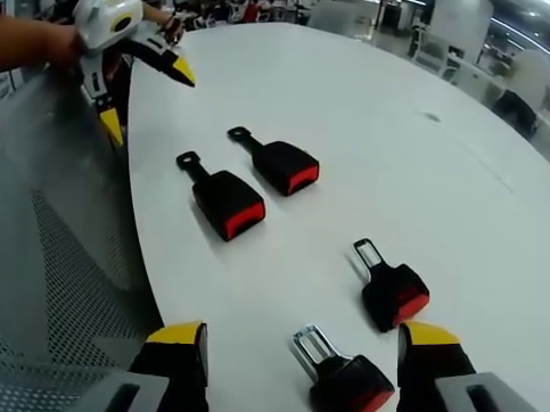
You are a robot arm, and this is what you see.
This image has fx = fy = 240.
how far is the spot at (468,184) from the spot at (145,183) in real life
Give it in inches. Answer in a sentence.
From the spot at (145,183) to the spot at (468,184) it is 20.2 inches.

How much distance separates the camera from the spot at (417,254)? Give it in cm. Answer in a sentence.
The spot at (417,254) has a depth from the camera of 22.8 centimeters.

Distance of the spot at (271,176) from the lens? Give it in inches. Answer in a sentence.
The spot at (271,176) sits 10.7 inches from the camera.

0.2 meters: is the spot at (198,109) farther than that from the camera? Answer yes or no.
yes

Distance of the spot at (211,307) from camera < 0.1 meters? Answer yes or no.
no

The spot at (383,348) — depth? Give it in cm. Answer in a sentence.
Seen from the camera, the spot at (383,348) lies at a depth of 16.2 centimeters.

